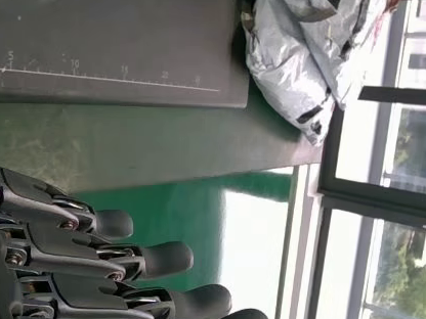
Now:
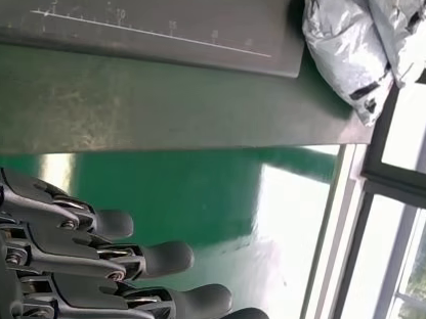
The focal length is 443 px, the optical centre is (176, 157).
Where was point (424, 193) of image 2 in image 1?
[378, 204]
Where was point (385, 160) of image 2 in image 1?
[338, 175]
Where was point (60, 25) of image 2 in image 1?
[18, 79]
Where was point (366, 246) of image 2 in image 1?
[331, 260]
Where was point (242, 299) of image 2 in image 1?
out of view
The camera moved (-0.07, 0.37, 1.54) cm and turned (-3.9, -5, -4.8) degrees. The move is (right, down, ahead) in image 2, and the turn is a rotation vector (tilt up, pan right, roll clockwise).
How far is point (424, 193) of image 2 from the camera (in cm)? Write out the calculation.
In image 1: (378, 204)
Lens distortion: small
Corrected for the turn = (378, 204) rotated by (3.9, 5, 4.8) degrees = (422, 194)
Parallax in x = 422 - 424 = -2 px, too small to triangulate
Depth by eye ≈ 214.0 cm
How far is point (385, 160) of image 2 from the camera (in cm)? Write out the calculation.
In image 1: (338, 175)
Lens distortion: small
Corrected for the turn = (338, 175) rotated by (3.9, 5, 4.8) degrees = (382, 161)
Parallax in x = 382 - 385 = -3 px, too small to triangulate
Depth by eye ≈ 227.9 cm
